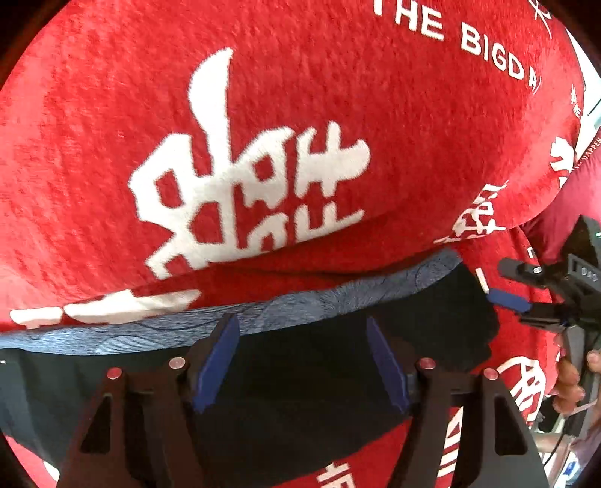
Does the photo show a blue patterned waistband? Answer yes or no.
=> yes
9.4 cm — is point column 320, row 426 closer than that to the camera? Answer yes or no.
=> no
